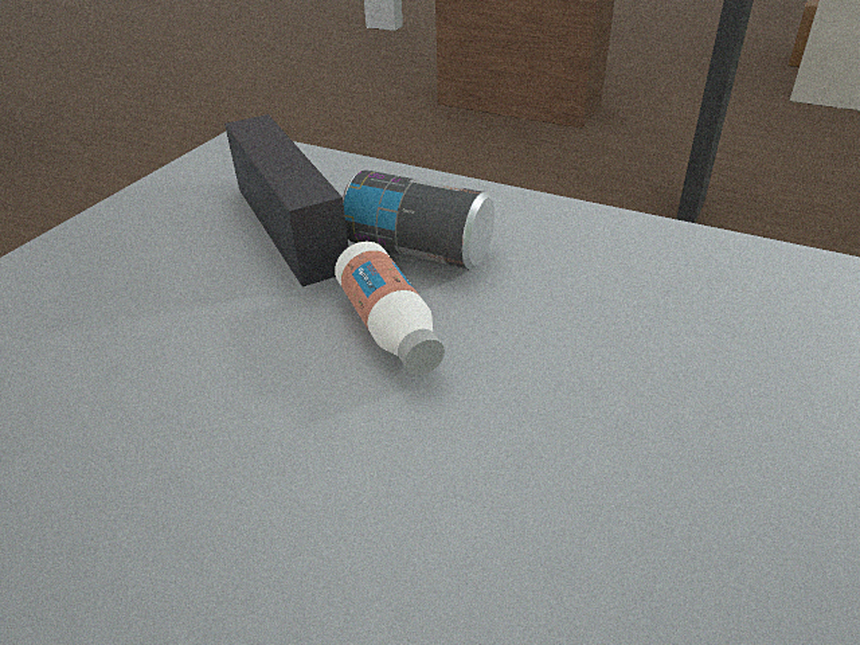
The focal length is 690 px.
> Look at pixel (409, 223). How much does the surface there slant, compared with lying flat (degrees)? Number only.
67
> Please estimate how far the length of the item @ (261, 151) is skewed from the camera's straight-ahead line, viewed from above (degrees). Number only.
26
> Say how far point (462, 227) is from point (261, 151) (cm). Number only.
20.9
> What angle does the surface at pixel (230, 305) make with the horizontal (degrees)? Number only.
0
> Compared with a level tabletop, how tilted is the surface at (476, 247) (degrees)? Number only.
90
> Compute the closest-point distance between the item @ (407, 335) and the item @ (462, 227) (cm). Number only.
2.2
